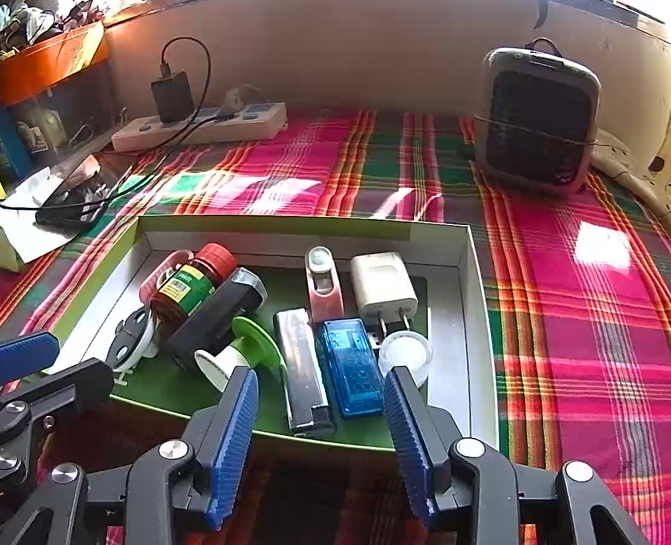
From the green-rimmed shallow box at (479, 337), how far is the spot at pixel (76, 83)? I get 688 mm.
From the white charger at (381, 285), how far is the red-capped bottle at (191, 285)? I get 110 mm.
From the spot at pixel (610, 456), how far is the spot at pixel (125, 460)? I get 259 mm.
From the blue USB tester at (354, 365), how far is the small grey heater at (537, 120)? I get 272 mm.
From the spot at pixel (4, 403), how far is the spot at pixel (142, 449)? I get 97 mm.
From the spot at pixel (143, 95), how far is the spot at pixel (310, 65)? I get 324 mm.
